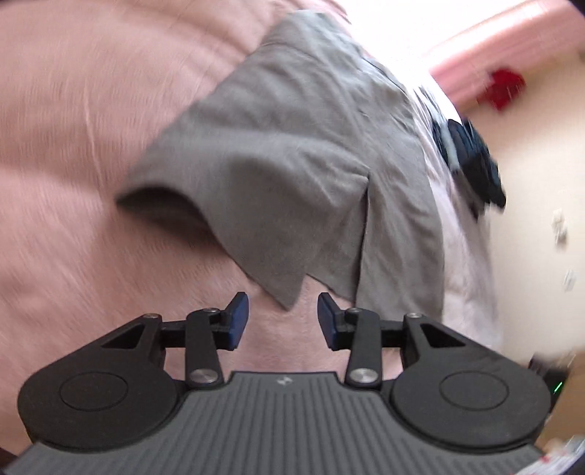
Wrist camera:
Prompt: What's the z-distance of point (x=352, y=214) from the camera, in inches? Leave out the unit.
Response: 11.5

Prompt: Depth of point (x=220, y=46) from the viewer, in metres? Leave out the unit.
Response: 0.288

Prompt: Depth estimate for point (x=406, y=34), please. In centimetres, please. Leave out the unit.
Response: 171.7

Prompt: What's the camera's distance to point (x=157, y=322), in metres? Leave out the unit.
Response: 0.088

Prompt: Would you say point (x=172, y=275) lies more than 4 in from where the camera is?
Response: yes

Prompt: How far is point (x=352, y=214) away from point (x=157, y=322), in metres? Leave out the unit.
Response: 0.244

